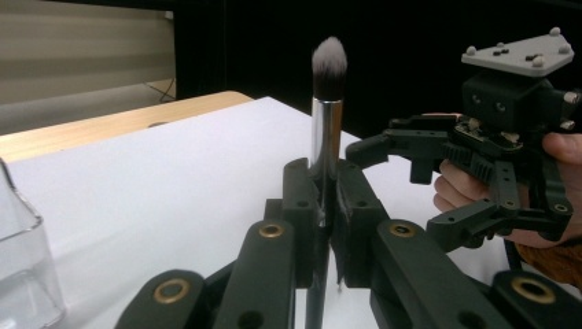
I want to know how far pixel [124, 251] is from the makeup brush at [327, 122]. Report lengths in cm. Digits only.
24.9
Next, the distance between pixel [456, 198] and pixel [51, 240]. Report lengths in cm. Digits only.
34.0
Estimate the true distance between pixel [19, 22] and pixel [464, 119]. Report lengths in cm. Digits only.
152.0
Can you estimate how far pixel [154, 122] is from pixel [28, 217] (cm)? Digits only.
35.1
